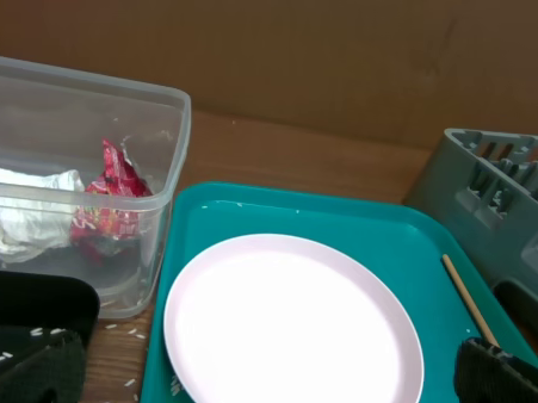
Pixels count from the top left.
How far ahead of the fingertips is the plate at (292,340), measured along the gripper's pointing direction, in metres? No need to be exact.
0.14 metres.
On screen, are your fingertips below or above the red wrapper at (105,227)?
In the photo, the fingertips are below the red wrapper at (105,227).
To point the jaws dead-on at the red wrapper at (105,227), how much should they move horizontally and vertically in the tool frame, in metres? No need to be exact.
You'd move 0.10 metres left and 0.03 metres down.
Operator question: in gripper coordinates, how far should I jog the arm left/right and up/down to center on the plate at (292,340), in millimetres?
It's 16 millimetres right and 135 millimetres down in the gripper's frame.
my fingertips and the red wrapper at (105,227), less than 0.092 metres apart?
No.
